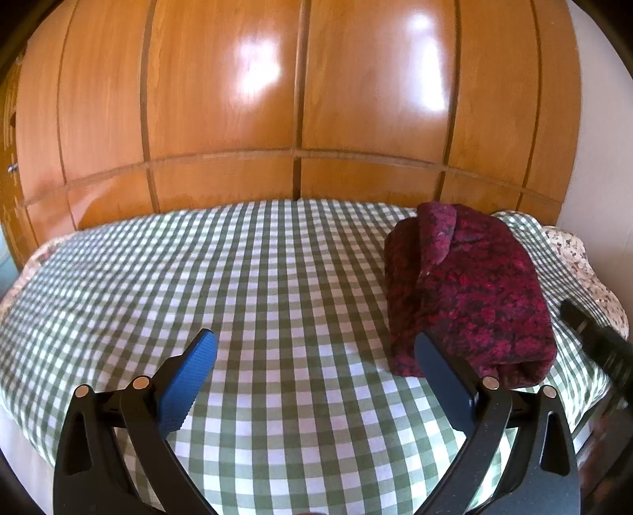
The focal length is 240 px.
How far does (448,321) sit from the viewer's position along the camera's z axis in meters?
0.18

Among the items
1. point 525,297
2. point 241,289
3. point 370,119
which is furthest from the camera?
point 370,119

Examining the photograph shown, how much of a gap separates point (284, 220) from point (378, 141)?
0.953 ft

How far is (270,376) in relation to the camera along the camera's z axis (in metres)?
0.23

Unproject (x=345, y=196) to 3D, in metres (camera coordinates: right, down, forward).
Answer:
(0.070, -0.172, 0.587)

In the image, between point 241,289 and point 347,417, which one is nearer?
point 347,417

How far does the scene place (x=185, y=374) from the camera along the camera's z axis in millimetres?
75

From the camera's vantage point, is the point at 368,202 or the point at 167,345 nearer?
the point at 167,345

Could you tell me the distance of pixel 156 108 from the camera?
395mm

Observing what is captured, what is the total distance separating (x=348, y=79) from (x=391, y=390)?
0.57 metres

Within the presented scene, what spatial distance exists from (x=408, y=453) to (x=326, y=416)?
87 millimetres

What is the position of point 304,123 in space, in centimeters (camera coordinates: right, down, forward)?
(-2.7, -31.6, 47.7)

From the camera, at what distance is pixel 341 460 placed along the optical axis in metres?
0.16

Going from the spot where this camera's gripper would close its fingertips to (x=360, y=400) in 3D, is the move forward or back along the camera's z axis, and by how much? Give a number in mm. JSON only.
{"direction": "forward", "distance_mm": 80}

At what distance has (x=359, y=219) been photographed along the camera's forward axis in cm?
50.8

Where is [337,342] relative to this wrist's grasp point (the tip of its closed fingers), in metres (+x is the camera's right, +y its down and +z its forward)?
(0.024, 0.052, 0.139)

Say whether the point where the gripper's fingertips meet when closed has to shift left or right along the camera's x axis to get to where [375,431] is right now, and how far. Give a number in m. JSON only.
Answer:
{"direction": "right", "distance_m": 0.054}

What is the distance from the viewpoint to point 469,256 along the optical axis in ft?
0.76

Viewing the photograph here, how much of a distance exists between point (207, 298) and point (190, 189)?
1.177ft

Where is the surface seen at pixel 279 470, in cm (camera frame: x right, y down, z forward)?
(-3.1, 17.2, 15.1)

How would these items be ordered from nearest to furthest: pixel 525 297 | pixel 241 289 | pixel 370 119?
pixel 525 297 → pixel 241 289 → pixel 370 119

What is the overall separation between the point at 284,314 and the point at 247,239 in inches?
7.70

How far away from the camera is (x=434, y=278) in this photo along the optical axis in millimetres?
207

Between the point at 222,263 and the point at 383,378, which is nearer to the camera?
the point at 383,378

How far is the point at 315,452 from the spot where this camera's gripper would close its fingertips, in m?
0.13

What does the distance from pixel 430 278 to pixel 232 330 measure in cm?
22.5

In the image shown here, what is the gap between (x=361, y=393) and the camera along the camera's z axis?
217 mm
